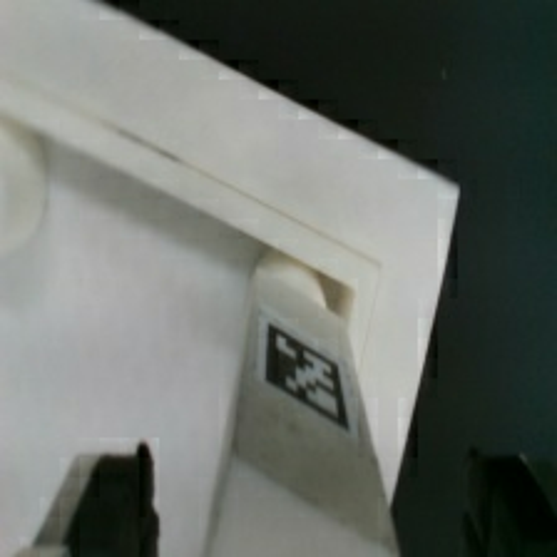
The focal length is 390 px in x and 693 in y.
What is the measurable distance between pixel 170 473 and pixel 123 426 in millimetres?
23

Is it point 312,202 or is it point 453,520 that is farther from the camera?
point 453,520

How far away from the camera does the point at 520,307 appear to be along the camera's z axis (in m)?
0.166

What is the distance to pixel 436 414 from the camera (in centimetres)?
17.2

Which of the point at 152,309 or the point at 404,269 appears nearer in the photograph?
the point at 404,269

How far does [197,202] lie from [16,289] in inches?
3.43

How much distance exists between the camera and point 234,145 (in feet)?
0.421

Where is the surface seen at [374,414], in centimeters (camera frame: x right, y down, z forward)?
(3.3, 2.8, 14.0)

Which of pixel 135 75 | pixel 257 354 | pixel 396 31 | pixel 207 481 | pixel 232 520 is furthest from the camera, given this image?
pixel 207 481

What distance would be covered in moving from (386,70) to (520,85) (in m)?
0.053

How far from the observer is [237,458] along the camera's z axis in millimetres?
70

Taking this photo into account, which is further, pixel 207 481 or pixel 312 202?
pixel 207 481

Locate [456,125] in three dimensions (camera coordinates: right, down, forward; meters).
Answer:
(0.069, -0.033, 0.156)

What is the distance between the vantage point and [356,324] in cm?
13.6

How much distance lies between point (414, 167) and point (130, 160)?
94mm

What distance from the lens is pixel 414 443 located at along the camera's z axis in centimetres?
17.4

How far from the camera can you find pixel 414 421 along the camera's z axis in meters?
0.172

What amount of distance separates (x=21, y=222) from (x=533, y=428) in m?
0.216

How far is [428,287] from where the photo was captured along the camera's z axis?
13.5 centimetres

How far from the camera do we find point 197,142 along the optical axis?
12.8 cm

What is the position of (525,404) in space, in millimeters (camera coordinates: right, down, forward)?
(106, 32, 172)

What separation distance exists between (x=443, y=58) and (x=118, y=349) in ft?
0.481

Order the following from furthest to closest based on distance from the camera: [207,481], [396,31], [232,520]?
[207,481] > [396,31] > [232,520]
